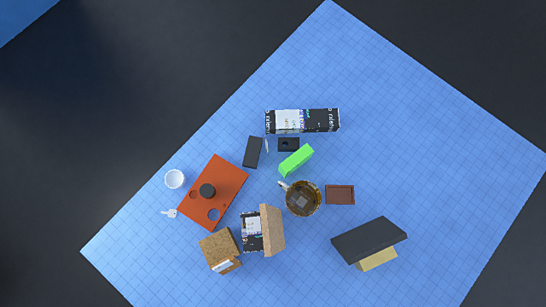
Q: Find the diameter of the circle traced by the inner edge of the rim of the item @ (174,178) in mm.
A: 53 millimeters
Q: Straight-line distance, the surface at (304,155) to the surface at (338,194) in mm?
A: 165 millimeters
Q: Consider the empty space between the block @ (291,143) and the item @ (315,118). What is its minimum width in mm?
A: 21 millimeters
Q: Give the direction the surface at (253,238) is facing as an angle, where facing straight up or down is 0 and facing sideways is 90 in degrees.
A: 0°
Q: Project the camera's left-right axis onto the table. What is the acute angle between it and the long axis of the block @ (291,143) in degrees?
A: 1°
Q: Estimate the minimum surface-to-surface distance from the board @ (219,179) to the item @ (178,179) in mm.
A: 26 millimeters
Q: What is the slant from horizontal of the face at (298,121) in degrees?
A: 0°
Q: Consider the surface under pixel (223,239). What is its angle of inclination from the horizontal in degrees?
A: 0°
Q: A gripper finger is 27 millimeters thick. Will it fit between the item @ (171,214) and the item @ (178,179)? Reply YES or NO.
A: YES
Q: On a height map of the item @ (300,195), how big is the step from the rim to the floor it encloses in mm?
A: 81 millimeters
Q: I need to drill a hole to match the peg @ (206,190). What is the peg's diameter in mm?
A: 41 millimeters
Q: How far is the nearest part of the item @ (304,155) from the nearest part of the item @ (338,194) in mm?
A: 93 millimeters
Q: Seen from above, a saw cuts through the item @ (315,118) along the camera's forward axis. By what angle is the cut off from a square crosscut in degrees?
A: 3°
